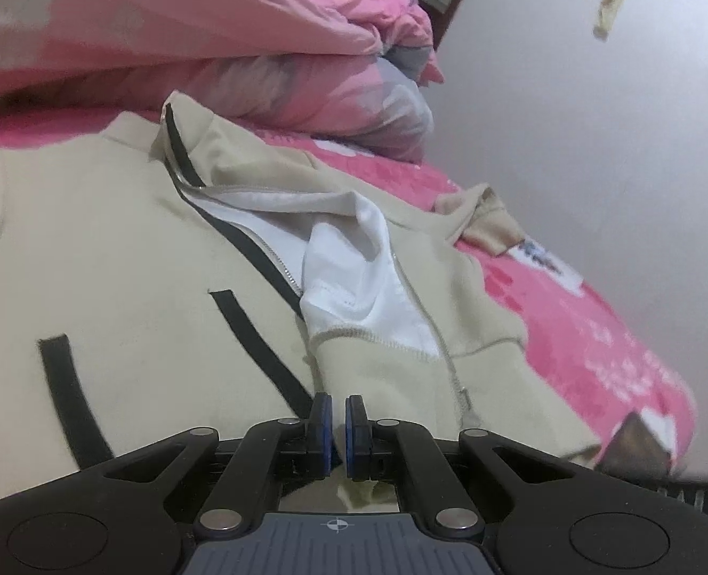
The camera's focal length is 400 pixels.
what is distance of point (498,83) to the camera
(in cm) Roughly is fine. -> Close to 155 centimetres.
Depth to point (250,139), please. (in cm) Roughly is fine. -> The depth is 39 centimetres.
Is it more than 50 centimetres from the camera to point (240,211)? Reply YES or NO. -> NO
